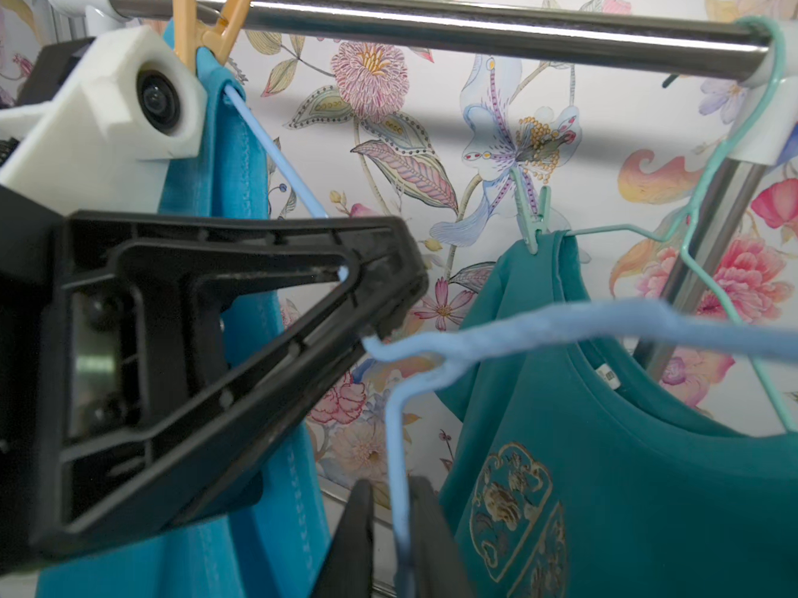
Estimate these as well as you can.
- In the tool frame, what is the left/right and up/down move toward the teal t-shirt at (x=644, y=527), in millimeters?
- right 131 mm, down 110 mm
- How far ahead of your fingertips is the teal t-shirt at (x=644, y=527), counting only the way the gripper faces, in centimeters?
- 7 cm
